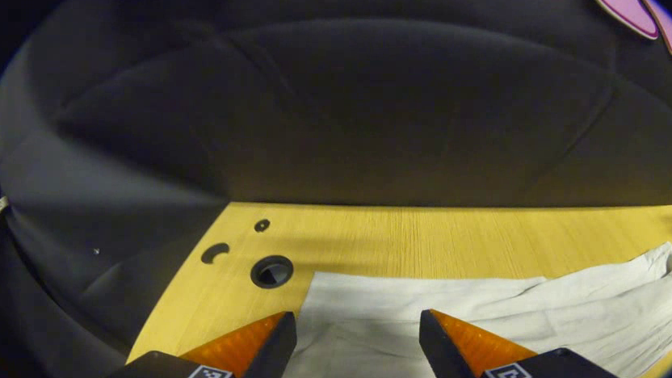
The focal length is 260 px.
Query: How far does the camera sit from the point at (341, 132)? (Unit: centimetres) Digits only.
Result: 24.1
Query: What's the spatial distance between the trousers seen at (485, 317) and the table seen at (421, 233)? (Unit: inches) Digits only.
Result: 5.6
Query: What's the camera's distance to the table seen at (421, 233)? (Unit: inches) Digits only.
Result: 11.8
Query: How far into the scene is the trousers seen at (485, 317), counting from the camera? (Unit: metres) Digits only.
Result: 0.179
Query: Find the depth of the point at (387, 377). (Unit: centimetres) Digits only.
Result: 15.1
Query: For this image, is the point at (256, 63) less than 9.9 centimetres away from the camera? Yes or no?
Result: no
